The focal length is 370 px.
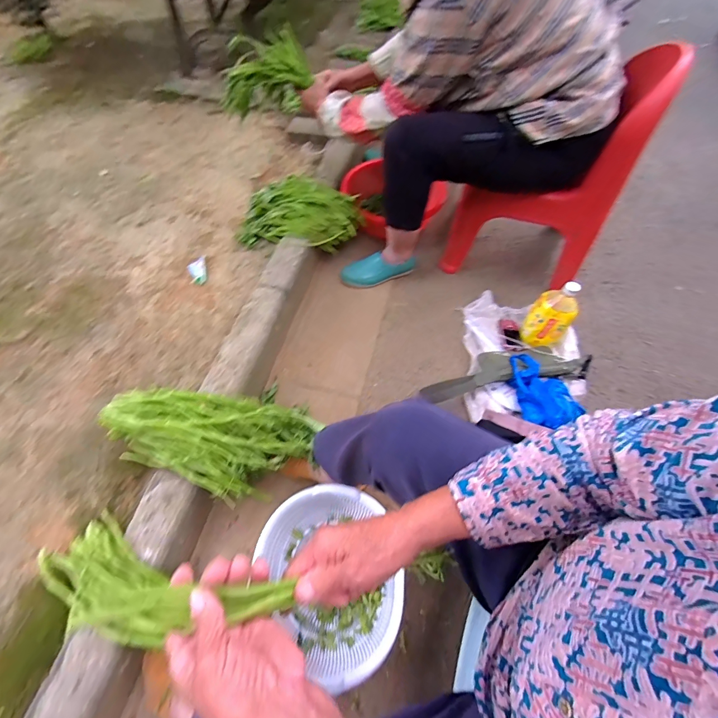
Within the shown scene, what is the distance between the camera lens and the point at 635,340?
1087 millimetres

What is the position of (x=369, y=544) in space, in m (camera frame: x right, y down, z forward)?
(0.009, 0.156, 0.308)

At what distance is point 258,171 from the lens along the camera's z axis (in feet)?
4.851

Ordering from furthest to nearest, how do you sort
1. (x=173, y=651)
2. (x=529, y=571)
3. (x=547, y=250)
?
(x=547, y=250)
(x=529, y=571)
(x=173, y=651)

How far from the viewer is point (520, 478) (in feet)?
1.042

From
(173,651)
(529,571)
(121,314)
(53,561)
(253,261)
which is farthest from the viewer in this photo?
(253,261)

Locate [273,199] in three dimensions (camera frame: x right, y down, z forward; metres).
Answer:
(-0.268, -0.501, 1.146)

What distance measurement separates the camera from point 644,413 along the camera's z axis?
30.1 centimetres

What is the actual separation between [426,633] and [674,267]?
1350 millimetres

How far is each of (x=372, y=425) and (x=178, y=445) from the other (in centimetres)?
45.7

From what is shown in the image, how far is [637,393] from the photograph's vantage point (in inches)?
38.62

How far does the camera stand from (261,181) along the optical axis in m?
1.437

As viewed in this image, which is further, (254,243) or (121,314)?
(254,243)

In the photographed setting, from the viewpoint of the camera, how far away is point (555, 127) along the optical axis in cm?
79.3

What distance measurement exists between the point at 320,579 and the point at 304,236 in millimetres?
1002

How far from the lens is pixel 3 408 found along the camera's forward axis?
88.2 cm

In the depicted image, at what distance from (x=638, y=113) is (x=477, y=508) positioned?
3.318ft

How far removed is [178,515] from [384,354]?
2.041 ft

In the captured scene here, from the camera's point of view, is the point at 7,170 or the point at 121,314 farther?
the point at 7,170

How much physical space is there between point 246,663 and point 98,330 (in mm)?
1027

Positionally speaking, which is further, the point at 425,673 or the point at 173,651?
the point at 425,673

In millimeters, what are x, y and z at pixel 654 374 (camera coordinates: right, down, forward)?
(820, 44, 1017)

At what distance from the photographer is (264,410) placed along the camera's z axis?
30.33 inches
